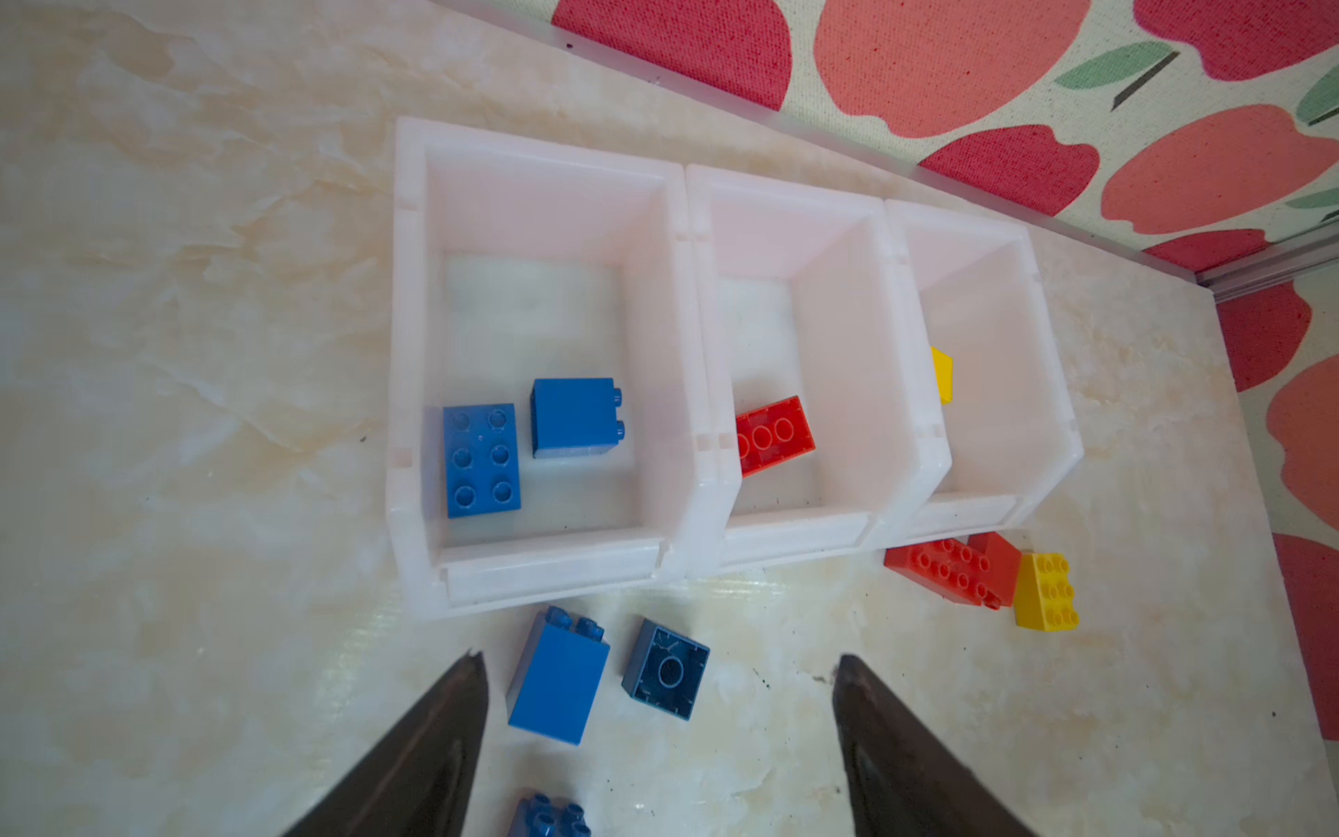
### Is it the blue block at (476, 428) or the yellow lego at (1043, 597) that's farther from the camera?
The yellow lego, I'd say.

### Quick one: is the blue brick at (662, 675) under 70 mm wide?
Yes

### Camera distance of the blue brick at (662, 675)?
I'd estimate 225 mm.

